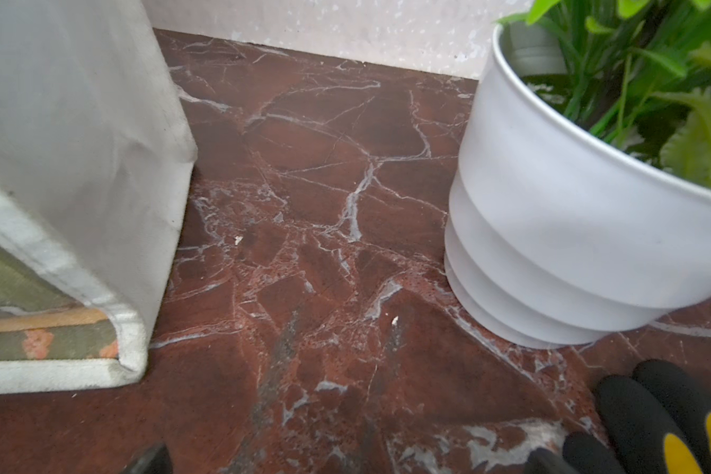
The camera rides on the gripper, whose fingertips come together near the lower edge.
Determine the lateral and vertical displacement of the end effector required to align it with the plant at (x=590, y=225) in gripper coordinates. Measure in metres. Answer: 0.078 m to the right and 0.046 m up.
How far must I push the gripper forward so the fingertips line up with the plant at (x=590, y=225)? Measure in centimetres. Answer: ~4.5 cm.
